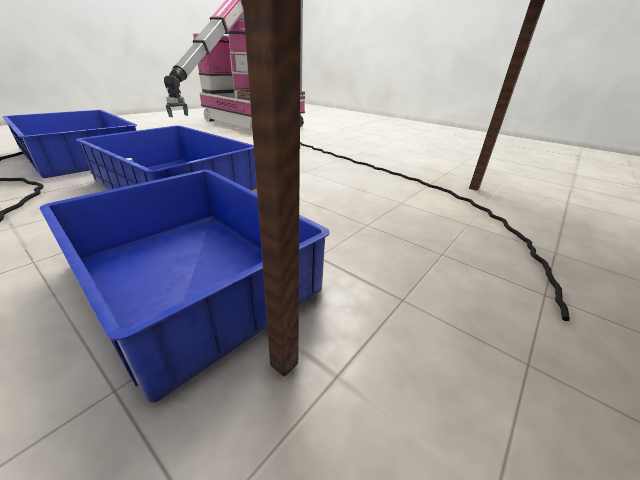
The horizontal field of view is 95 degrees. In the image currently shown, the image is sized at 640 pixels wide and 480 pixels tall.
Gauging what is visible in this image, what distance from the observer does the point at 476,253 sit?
101.4cm

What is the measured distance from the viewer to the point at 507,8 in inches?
98.76

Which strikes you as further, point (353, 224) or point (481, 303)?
point (353, 224)

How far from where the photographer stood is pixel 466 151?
2.24 meters

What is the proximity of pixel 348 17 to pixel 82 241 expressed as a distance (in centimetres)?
376.2

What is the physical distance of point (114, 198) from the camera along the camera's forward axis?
2.874 ft

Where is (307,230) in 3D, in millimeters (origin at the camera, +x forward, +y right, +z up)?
(758, -32, 25)

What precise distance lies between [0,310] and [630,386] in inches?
56.15

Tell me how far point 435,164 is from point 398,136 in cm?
81.2

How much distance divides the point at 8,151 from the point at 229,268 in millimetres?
1937

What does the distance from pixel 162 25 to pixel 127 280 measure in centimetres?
322.2

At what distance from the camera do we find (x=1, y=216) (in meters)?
1.06

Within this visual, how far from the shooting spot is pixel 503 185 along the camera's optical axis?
161.9 centimetres

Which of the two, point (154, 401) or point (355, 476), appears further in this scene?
point (154, 401)

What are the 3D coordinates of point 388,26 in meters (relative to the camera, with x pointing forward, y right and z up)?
(3.156, 0.740, 2.307)

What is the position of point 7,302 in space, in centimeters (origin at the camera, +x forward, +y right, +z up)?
(72.9, -78.0, -15.6)

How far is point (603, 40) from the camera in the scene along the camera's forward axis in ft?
7.34

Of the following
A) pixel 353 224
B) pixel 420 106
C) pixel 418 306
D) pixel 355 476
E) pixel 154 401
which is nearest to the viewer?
pixel 355 476

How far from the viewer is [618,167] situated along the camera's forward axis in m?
2.04

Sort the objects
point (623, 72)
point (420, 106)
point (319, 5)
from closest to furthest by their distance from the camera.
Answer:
point (623, 72) < point (420, 106) < point (319, 5)

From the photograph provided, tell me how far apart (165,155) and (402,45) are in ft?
9.24

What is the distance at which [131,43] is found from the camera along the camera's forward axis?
275.2 centimetres

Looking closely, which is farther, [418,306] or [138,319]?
[418,306]
